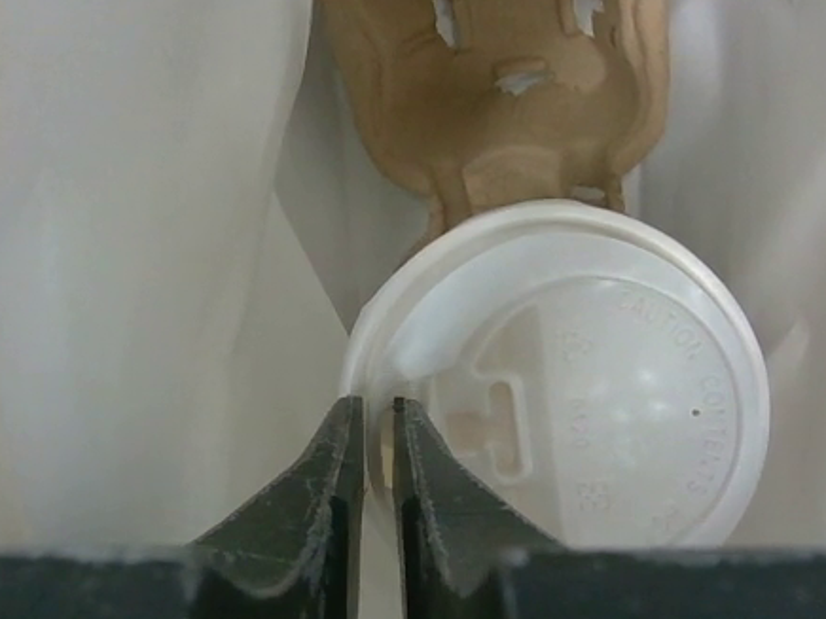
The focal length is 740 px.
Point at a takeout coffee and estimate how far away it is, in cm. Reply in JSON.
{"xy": [582, 379], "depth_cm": 14.7}
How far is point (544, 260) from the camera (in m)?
0.144
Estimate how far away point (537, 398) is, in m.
0.147
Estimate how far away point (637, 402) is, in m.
0.148
